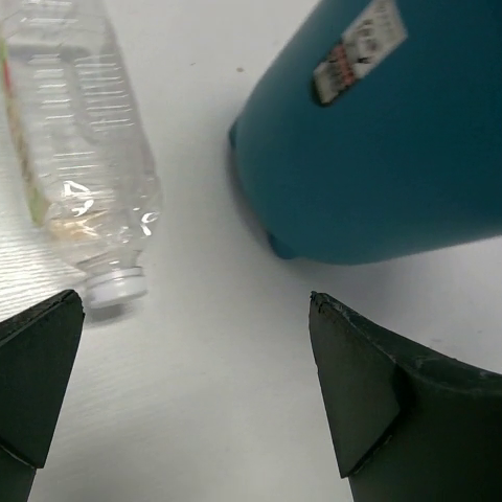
Where in the image do you see the bin, and how far from the camera (in cm)?

(x=404, y=136), 21.5 centimeters

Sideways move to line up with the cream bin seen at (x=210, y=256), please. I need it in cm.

not found

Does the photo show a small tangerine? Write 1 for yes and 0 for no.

0

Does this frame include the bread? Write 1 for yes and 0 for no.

0

